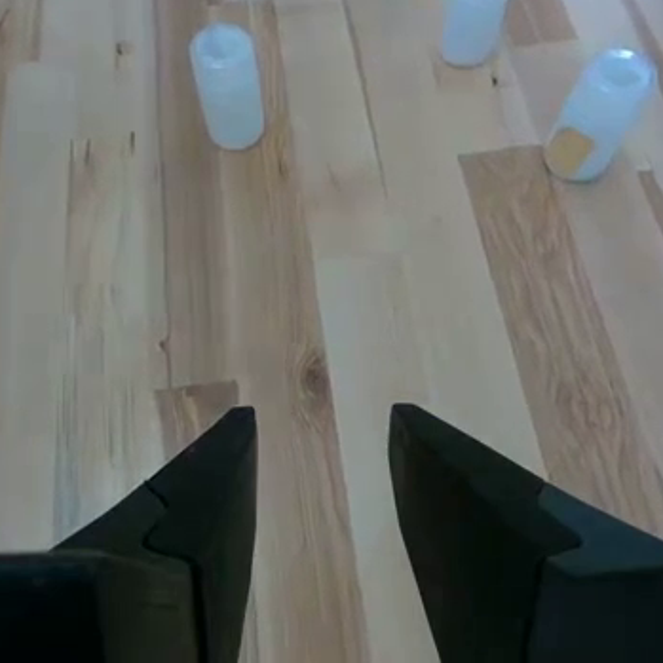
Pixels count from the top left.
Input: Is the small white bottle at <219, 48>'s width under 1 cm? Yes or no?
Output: no
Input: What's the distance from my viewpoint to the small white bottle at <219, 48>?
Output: about 30.4 cm
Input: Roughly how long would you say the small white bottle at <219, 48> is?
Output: about 6.6 cm
